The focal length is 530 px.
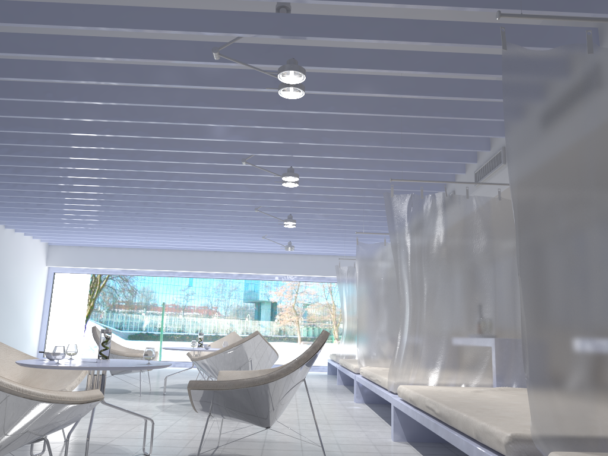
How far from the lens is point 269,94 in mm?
4169

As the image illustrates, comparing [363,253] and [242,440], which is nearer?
[242,440]

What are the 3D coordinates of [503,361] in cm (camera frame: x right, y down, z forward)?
(149, 100, 395)

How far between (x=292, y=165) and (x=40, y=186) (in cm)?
355

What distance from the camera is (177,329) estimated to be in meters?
12.7

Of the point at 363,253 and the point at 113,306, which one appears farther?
the point at 113,306

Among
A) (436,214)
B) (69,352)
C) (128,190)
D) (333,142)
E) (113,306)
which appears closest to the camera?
(69,352)

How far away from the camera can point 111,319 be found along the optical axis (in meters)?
12.7

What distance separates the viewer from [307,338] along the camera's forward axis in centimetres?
1277

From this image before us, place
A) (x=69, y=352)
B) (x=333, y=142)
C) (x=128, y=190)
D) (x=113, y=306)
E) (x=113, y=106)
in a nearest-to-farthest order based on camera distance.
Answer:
(x=69, y=352) → (x=113, y=106) → (x=333, y=142) → (x=128, y=190) → (x=113, y=306)

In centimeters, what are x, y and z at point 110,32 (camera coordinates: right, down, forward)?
(-157, -159, 427)

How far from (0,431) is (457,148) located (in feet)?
13.7

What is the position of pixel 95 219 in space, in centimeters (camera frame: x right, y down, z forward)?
(-338, -13, 853)

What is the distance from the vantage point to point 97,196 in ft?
23.6

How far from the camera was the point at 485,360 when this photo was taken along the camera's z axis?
394 centimetres

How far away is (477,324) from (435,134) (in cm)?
164

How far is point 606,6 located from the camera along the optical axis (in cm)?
282

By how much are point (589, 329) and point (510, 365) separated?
234cm

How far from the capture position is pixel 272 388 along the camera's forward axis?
2.79 meters

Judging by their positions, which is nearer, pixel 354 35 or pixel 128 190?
pixel 354 35

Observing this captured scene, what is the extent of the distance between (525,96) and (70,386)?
10.3 ft

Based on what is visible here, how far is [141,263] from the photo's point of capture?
11238mm

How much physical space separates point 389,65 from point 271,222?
500cm
